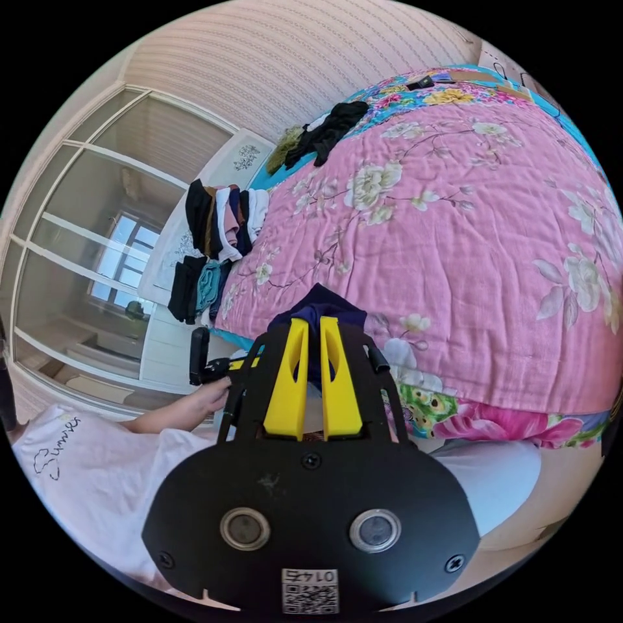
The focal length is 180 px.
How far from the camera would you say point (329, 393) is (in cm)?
7.0

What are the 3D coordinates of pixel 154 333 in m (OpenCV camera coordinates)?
(-1.244, 0.123, 1.105)

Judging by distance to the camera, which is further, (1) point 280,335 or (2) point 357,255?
(2) point 357,255

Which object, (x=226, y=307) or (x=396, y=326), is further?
(x=226, y=307)

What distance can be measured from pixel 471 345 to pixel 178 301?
110.9 centimetres

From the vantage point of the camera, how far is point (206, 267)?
0.79 m

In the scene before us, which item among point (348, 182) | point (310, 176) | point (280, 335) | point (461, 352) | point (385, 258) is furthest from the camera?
point (310, 176)

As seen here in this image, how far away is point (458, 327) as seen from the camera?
18.4cm

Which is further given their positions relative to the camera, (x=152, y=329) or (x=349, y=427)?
(x=152, y=329)

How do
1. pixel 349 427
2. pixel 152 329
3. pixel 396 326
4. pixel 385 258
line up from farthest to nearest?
pixel 152 329 → pixel 385 258 → pixel 396 326 → pixel 349 427

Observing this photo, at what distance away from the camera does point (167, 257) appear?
1.04m

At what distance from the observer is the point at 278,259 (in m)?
0.55

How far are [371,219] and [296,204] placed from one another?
390 mm

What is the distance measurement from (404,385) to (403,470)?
0.23 m

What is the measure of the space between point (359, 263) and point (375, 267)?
0.04 m

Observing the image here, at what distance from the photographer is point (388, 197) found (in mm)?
318

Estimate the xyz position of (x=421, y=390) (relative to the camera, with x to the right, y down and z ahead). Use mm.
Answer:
(151, 101, 214)

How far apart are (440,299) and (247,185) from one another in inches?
71.99

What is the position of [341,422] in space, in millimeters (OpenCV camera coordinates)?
(11, 38, 60)

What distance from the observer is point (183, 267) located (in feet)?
2.63

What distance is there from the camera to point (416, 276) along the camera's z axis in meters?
0.24

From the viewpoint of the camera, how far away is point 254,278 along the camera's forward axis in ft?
2.06

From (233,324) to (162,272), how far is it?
3.041 feet
